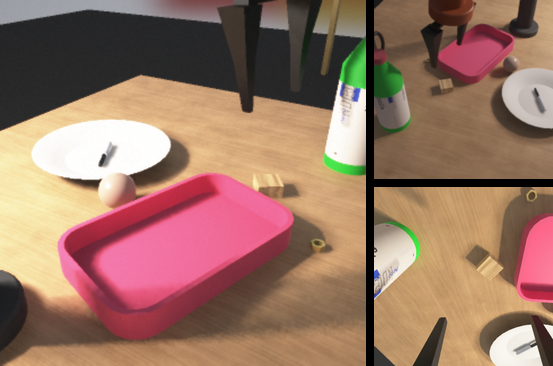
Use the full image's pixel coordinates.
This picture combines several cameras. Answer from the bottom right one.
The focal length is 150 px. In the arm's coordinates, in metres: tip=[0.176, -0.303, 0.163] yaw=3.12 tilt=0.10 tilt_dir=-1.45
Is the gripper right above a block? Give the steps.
Block: pixel (489, 266)
Going straight down, the gripper lands at: (487, 274)
Gap right in the picture ≈ 0.004 m
Gap up in the picture ≈ 0.013 m
Picture right, in the arm's axes = (cos(yaw), sin(yaw)) = (cos(3.12), sin(3.12)) = (-1.000, 0.022)
Picture up, in the arm's axes = (-sin(yaw), cos(yaw)) = (-0.022, -1.000)
Move = gap right × picture right + gap up × picture up = 0.004 × (-1.000, 0.022) + 0.013 × (-0.022, -1.000) = (-0.004, -0.013) m
Target = tip + move = (0.176, -0.303) + (-0.004, -0.013) = (0.172, -0.316) m
Length of the move = √((-0.004)² + (-0.013)²) = 0.014 m
Lined up (within 0.02 m)? 0.014 < 0.02, so yes
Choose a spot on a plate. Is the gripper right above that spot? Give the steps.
Plate: pixel (531, 358)
Going straight down, the gripper lands at: (487, 274)
Gap right in the picture ≈ 0.107 m
Gap up in the picture ≈ -0.256 m
Picture right, in the arm's axes = (cos(yaw), sin(yaw)) = (cos(3.12), sin(3.12)) = (-1.000, 0.022)
Picture up, in the arm's axes = (-sin(yaw), cos(yaw)) = (-0.022, -1.000)
Move = gap right × picture right + gap up × picture up = 0.107 × (-1.000, 0.022) + (-0.256) × (-0.022, -1.000) = (-0.101, 0.258) m
Target = tip + move = (0.176, -0.303) + (-0.101, 0.258) = (0.075, -0.045) m
Length of the move = √((-0.101)² + 0.258²) = 0.277 m
Lined up (within 0.02 m)? 0.277 ≥ 0.02, so no
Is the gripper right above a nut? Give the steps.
Nut: pixel (534, 197)
Going straight down, the gripper lands at: (487, 274)
Gap right in the picture ≈ 0.063 m
Gap up in the picture ≈ 0.106 m
Picture right, in the arm's axes = (cos(yaw), sin(yaw)) = (cos(3.12), sin(3.12)) = (-1.000, 0.022)
Picture up, in the arm's axes = (-sin(yaw), cos(yaw)) = (-0.022, -1.000)
Move = gap right × picture right + gap up × picture up = 0.063 × (-1.000, 0.022) + 0.106 × (-0.022, -1.000) = (-0.065, -0.105) m
Target = tip + move = (0.176, -0.303) + (-0.065, -0.105) = (0.111, -0.408) m
Length of the move = √((-0.065)² + (-0.105)²) = 0.123 m
Lined up (within 0.02 m)? 0.123 ≥ 0.02, so no
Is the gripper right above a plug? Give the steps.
Plug: pixel (525, 349)
Going straight down, the gripper lands at: (487, 274)
Gap right in the picture ≈ 0.086 m
Gap up in the picture ≈ -0.205 m
Picture right, in the arm's axes = (cos(yaw), sin(yaw)) = (cos(3.12), sin(3.12)) = (-1.000, 0.022)
Picture up, in the arm's axes = (-sin(yaw), cos(yaw)) = (-0.022, -1.000)
Move = gap right × picture right + gap up × picture up = 0.086 × (-1.000, 0.022) + (-0.205) × (-0.022, -1.000) = (-0.081, 0.207) m
Target = tip + move = (0.176, -0.303) + (-0.081, 0.207) = (0.095, -0.096) m
Length of the move = √((-0.081)² + 0.207²) = 0.222 m
Lined up (within 0.02 m)? 0.222 ≥ 0.02, so no
